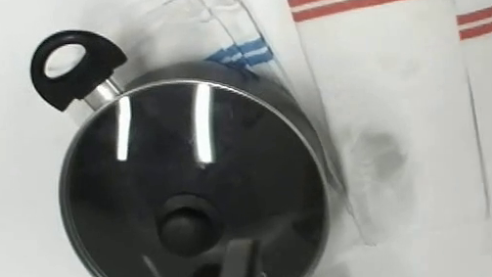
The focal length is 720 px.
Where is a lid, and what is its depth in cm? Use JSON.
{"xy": [190, 171], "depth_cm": 62.8}
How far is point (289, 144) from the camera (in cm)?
61.9
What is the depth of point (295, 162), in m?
0.625
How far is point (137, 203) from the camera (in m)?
0.646
